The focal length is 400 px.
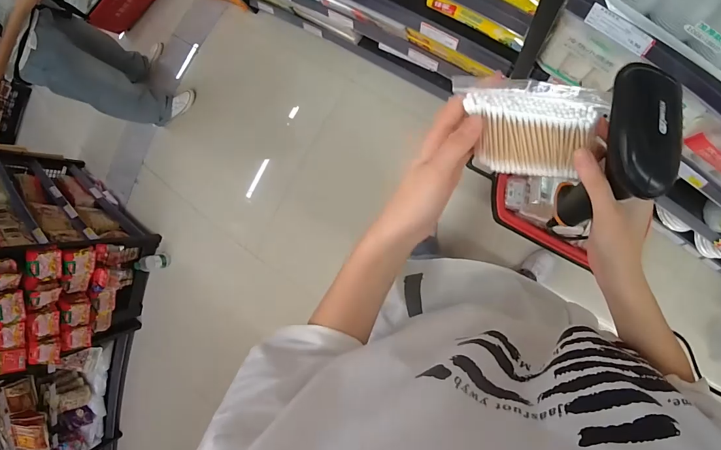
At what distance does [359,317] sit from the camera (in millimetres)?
388

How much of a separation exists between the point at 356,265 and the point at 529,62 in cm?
50.9

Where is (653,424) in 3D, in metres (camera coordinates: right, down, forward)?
(0.183, 0.140, 0.189)

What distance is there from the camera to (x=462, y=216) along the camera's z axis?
1.491 meters

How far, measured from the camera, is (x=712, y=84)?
34.7 centimetres

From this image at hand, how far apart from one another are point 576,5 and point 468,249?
110.8 centimetres

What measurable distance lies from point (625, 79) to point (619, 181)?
76mm

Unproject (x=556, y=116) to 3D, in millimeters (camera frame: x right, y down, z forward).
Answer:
(139, -80, 258)

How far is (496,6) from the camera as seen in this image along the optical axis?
560mm

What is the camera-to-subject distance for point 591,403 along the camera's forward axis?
23.3cm

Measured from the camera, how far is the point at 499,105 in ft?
0.921

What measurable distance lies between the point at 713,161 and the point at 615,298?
1.721 ft

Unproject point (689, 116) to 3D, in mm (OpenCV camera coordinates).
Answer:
(507, -172, 457)

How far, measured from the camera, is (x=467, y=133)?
11.42 inches

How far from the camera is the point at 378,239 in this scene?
0.331 m

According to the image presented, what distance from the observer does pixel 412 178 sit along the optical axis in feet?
0.999

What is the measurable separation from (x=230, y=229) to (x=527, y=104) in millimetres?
1460

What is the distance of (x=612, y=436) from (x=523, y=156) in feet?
0.753
